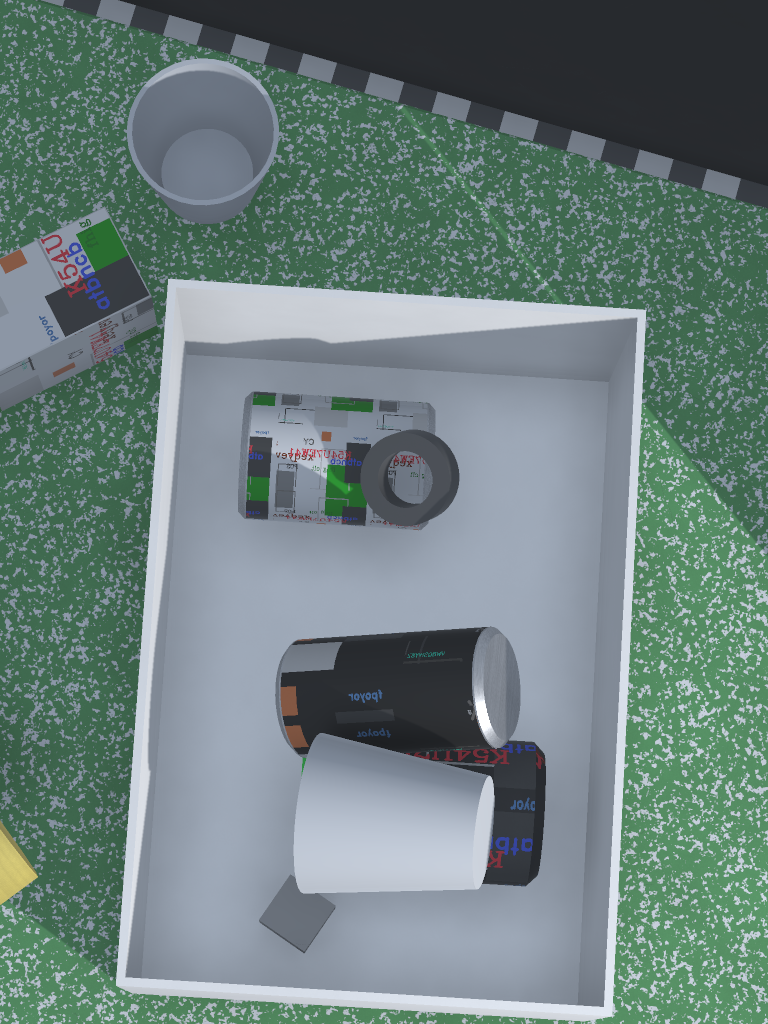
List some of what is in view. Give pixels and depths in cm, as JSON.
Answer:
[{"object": "can", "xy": [325, 457], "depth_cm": 184.2}, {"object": "cup", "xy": [389, 821], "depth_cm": 170.8}]

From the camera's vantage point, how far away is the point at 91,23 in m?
1.962

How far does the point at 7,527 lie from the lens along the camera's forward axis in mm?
1908

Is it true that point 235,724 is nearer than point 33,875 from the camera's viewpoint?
No

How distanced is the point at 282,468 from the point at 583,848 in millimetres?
282

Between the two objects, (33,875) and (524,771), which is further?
(524,771)

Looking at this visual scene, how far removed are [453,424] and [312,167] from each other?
0.178 m

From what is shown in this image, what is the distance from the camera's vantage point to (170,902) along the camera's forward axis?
6.136 ft

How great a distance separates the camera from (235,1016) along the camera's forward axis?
1.863m

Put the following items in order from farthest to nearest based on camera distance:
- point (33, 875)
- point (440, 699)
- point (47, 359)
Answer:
point (47, 359), point (440, 699), point (33, 875)

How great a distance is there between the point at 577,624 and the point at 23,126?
44.6cm

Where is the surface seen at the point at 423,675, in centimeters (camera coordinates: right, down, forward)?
(2.1, 8.8, 174.5)

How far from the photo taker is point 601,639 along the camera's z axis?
186.3cm

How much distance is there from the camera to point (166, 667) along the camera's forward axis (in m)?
1.893

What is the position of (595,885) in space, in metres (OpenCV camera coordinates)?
(0.117, 0.207, 1.799)

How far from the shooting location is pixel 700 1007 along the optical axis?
1.871 meters

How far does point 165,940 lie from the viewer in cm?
186.6

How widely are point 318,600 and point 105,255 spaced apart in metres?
0.239
